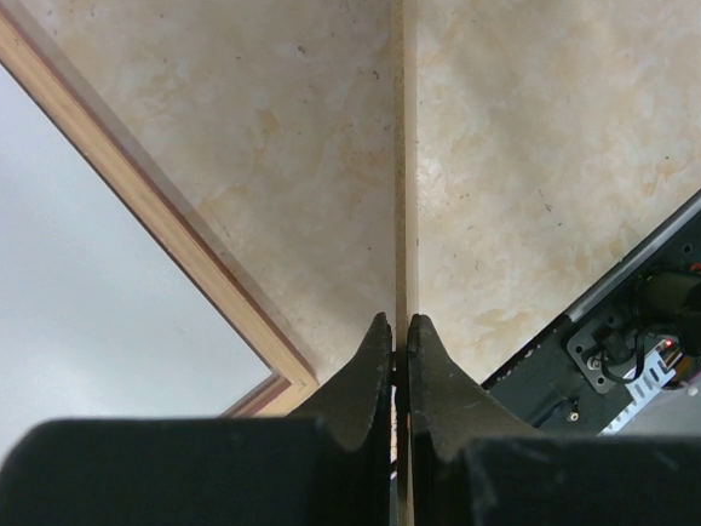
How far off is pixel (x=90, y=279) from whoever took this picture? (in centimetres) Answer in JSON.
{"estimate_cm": 38.0}
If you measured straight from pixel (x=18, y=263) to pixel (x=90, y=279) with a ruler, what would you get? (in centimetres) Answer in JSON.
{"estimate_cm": 4.4}
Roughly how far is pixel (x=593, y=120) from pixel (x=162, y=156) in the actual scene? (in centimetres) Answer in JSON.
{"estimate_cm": 34.6}
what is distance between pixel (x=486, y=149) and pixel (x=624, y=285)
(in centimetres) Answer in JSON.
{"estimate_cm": 18.1}
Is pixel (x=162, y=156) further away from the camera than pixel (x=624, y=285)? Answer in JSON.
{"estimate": false}
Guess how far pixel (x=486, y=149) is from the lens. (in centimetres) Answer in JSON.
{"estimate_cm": 41.6}
